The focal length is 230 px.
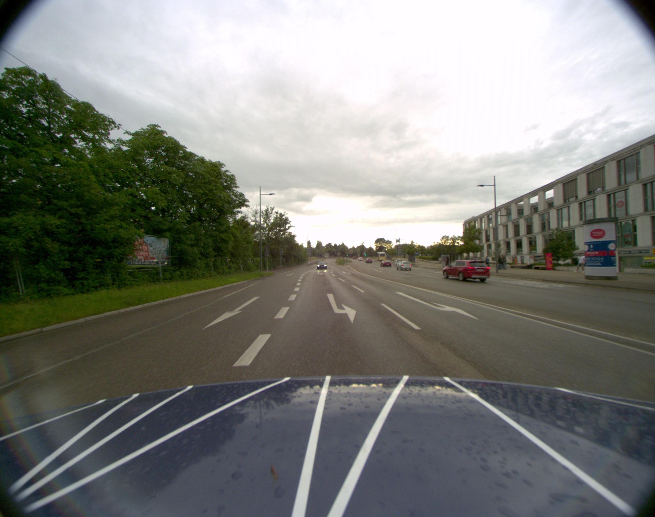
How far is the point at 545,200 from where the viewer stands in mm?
42219

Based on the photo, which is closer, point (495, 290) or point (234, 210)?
point (495, 290)

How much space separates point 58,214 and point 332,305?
1279 cm

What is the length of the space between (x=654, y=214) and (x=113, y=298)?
1898 inches

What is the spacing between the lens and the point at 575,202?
35.8m

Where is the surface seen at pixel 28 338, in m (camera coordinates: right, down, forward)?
(-7.25, 1.88, 5.55)

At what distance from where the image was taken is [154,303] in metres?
9.53

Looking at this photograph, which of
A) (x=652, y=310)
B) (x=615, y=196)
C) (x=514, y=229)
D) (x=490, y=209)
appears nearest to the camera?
(x=652, y=310)

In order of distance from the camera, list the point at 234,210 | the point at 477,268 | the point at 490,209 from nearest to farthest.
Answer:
the point at 477,268
the point at 234,210
the point at 490,209

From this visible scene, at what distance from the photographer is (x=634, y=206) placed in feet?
90.8

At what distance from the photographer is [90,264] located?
37.0 ft

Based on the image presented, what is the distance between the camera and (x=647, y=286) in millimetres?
12317

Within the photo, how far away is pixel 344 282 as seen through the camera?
16576 millimetres

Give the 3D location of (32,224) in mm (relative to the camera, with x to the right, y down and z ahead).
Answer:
(-11736, -1449, 9104)

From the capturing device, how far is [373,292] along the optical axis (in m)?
11.1

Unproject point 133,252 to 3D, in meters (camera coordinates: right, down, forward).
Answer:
(-12.13, -0.54, 14.29)

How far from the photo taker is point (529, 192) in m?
46.3

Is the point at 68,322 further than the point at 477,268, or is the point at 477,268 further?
the point at 477,268

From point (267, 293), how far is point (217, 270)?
594 inches

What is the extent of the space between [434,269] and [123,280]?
36727mm

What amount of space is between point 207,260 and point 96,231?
448 inches

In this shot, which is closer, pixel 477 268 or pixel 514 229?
pixel 477 268

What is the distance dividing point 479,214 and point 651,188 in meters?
43.1
